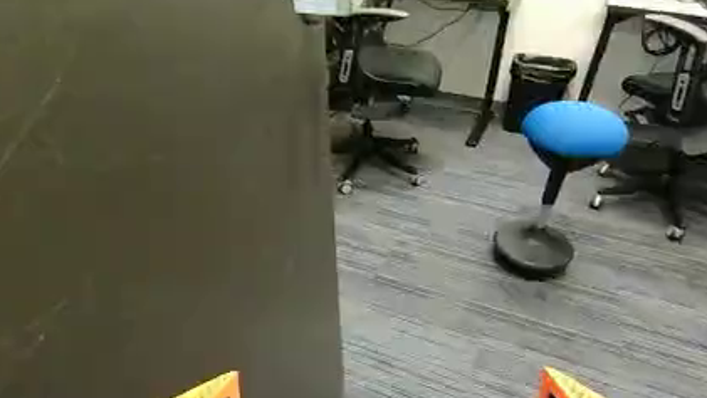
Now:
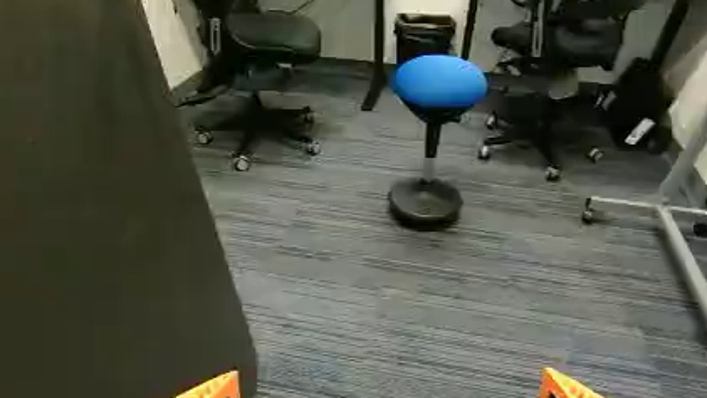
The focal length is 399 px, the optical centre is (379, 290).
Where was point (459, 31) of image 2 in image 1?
[580, 74]
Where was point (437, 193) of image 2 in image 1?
[547, 242]
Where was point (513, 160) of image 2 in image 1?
[629, 213]
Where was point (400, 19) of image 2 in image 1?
[518, 59]
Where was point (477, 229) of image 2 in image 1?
[588, 285]
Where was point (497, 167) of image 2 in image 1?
[612, 219]
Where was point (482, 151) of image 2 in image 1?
[595, 201]
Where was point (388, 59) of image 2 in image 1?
[499, 97]
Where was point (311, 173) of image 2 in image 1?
[413, 205]
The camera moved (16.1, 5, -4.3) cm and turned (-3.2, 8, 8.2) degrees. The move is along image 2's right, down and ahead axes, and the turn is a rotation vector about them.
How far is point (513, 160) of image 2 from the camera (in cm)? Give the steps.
Same point in image 1: (629, 213)
Lens distortion: small
Corrected for the turn = (629, 213) rotated by (3.2, -8, -8.2) degrees = (546, 167)
Parallax in x = 546 - 513 = 33 px
Pixels from centre = 546 - 379 = 167 px
Depth = (focal length * move right - pixels from centre * move ahead) / parallax = (399 * 16.1 - 167 * (-4.3)) / 33 = (6423.9 - (-718.1)) / 33 = 7142 / 33 = 216.4 cm
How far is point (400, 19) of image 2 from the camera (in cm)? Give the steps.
Same point in image 1: (518, 59)
Lens distortion: small
Corrected for the turn = (518, 59) rotated by (3.2, -8, -8.2) degrees = (427, 23)
Parallax in x = 427 - 400 = 27 px
Pixels from centre = 427 - 379 = 48 px
Depth = (focal length * move right - pixels from centre * move ahead) / parallax = (399 * 16.1 - 48 * (-4.3)) / 27 = (6423.9 - (-206.4)) / 27 = 6630.3 / 27 = 245.6 cm
